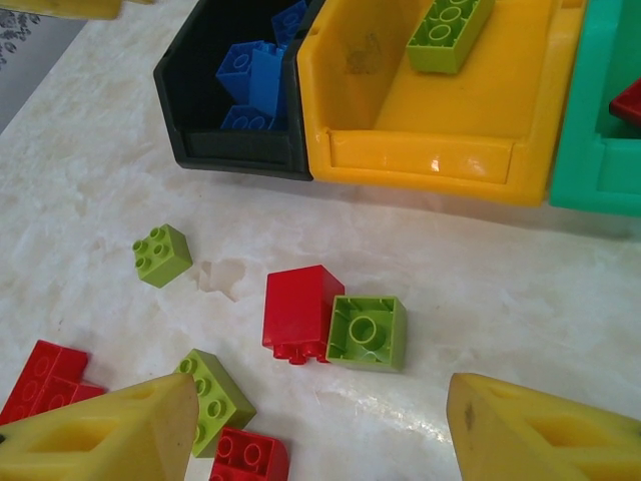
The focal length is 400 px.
**Question:** Please compute the straight-line distance between the orange-yellow plastic bin @ (421, 154) and the green plastic bin @ (595, 151). Use a full sentence.
**Answer:** The distance of the orange-yellow plastic bin @ (421, 154) from the green plastic bin @ (595, 151) is about 2.8 in.

**Question:** Taking depth into account, what's the distance between the small lime brick @ (160, 254) and the surface at (531, 132)? Use a full sentence.
**Answer:** Taking depth into account, the small lime brick @ (160, 254) and the surface at (531, 132) are 8.9 in apart.

**Question:** If you measured straight from the red cube-shaped brick @ (300, 311) to the long lime-green brick @ (451, 30) with a ruler, what would you get? Use a full sentence.
**Answer:** The 3D distance between the red cube-shaped brick @ (300, 311) and the long lime-green brick @ (451, 30) comes to 7.6 in.

**Question:** depth of the lime square brick @ (366, 333)
Use a full sentence.
**Answer:** The lime square brick @ (366, 333) appears at a camera distance of 7.6 in.

**Question:** Work out how far the surface at (454, 23) is from the camera's viewpoint. Use a full sentence.
**Answer:** The surface at (454, 23) sits 9.5 in from the camera.

**Question:** Depth to the orange-yellow plastic bin @ (421, 154), please. Use a full sentence.
**Answer:** Measured from the camera, the orange-yellow plastic bin @ (421, 154) is 7.5 in away.

